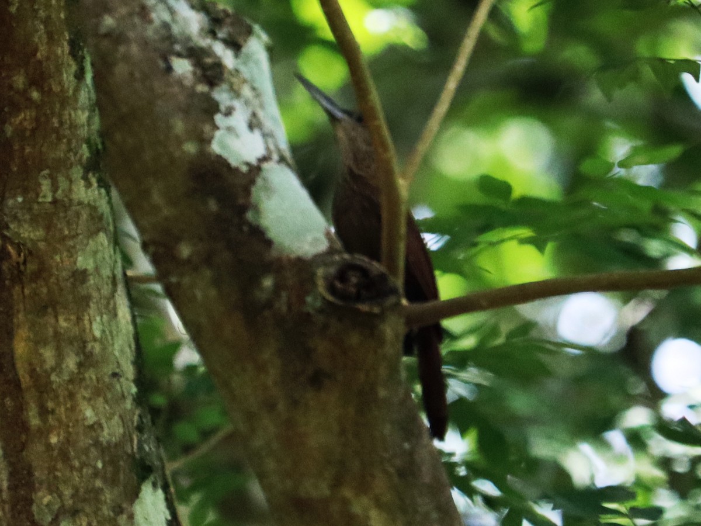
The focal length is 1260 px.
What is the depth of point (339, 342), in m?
0.72
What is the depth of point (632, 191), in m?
0.84
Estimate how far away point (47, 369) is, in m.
0.71
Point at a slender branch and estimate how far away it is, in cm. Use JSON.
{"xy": [200, 449], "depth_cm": 100.4}
